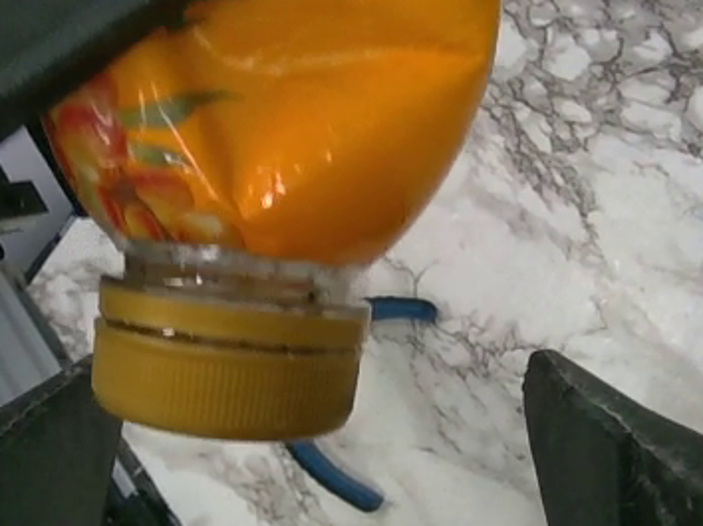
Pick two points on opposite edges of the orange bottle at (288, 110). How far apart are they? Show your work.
True size: about 5.3 cm
Edges: (60, 105), (471, 115)
Size in the image = sqrt((471 - 60)^2 + (115 - 105)^2) = 411 px
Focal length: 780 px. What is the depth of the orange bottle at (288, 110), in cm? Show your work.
Depth = focal length * true size / size in the image = 780 * 5.3 / 411 = 10.1 cm
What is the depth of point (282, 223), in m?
0.096
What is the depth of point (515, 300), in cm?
40.8
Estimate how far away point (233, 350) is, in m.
0.099
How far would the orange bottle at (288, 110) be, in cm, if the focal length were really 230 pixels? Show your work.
Depth = focal length * true size / size in the image = 230 * 5.3 / 411 = 3.0 cm
